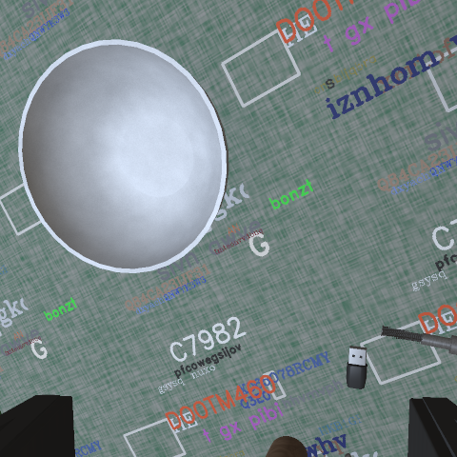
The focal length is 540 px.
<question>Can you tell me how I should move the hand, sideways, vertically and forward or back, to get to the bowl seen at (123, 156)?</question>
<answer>The arm brings its fingertips to the bowl seen at (123, 156) by translating the gripper 4.6 inches to the left, 2.1 inches up and 12.2 inches forward.</answer>
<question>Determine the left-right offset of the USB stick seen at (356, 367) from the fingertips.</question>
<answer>For the fingers to line up with the USB stick seen at (356, 367), the hand should shift 2.1 inches to the right.</answer>
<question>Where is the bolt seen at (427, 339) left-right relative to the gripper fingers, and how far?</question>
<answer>The side offset from the fingertips to the bolt seen at (427, 339) works out to 3.9 inches to the right.</answer>
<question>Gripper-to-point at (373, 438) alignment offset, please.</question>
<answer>The lateral and vertical move bringing the gripper in line with the point at (373, 438) is 2.6 inches to the right and 6.0 inches down.</answer>
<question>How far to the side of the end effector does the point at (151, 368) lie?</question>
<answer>The side offset from the fingertips to the point at (151, 368) works out to 4.1 inches to the left.</answer>
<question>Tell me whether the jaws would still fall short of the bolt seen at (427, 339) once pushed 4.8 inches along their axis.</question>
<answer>Yep</answer>
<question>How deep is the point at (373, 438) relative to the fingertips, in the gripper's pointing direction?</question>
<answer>The point at (373, 438) lies ahead of the gripper tips, along the gripper axis, by 11.1 inches.</answer>
